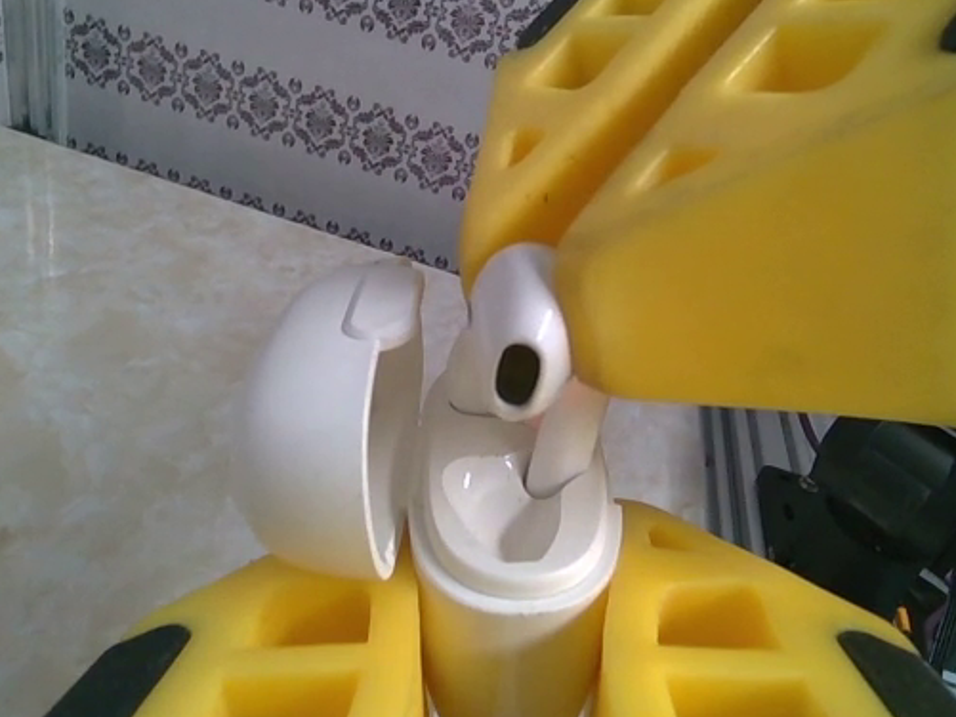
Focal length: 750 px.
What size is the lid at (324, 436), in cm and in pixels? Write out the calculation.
True size ≈ 3.0 cm
Opposite edges: (309, 567), (345, 268)
Size in pixels = sqrt((345 - 309)^2 + (567 - 268)^2) = 301 px
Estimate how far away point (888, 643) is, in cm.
6.1
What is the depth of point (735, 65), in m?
0.069
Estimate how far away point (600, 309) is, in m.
0.064
